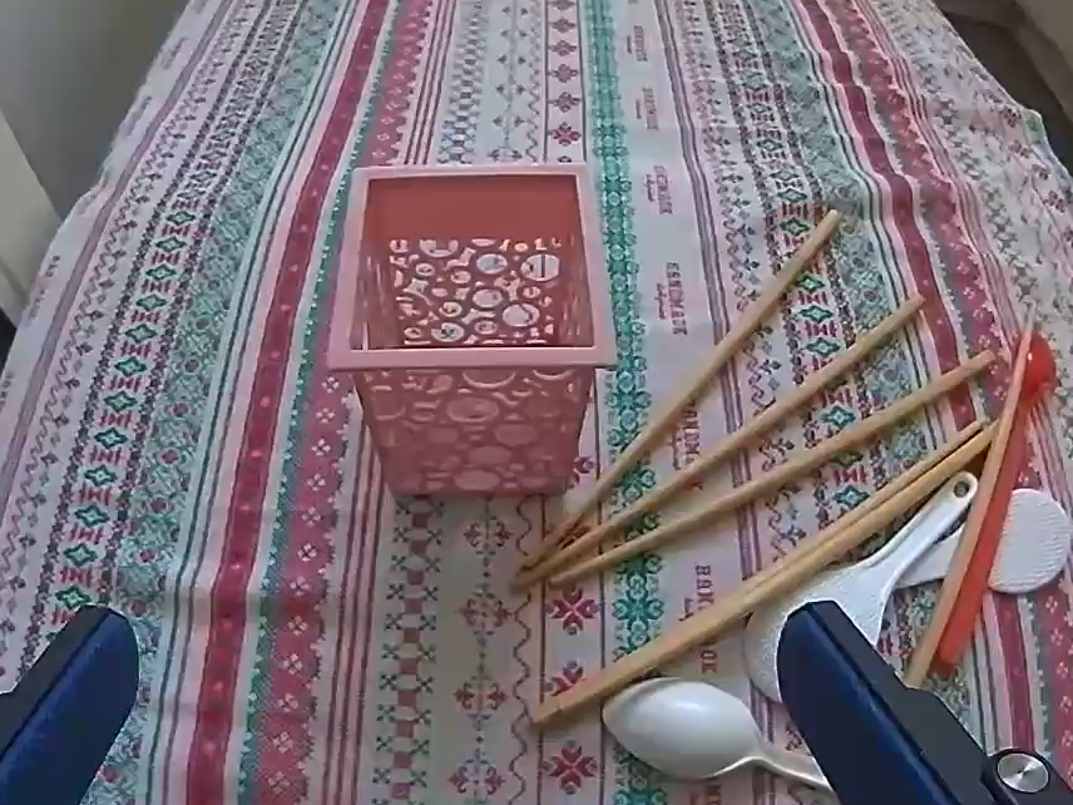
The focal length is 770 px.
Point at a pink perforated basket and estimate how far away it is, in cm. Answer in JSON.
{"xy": [473, 381], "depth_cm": 22.0}
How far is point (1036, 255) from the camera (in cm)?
34.1
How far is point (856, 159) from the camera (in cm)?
38.7
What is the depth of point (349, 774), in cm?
23.8
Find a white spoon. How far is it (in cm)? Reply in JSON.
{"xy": [682, 726], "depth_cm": 22.7}
